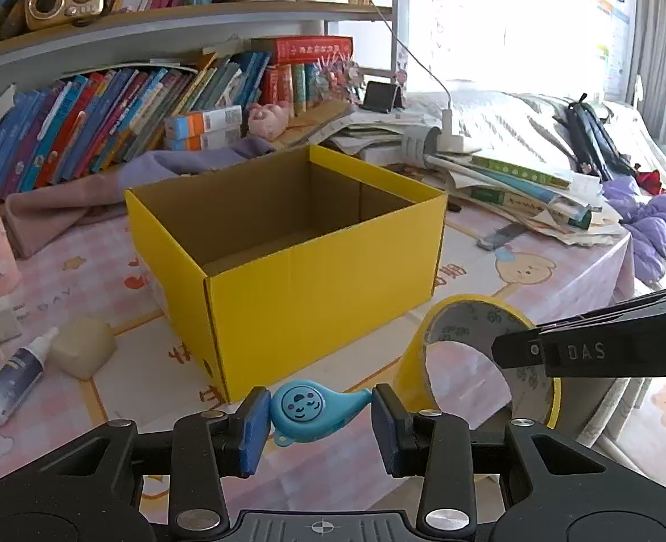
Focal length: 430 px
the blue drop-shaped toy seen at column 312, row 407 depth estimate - 5.7 in
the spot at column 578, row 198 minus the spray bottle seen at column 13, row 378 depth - 12.3 in
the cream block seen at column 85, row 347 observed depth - 13.0 in
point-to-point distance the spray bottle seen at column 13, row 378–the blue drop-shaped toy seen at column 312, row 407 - 12.2 in
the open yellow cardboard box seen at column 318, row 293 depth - 12.8 in
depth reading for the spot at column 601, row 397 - 34.6 in
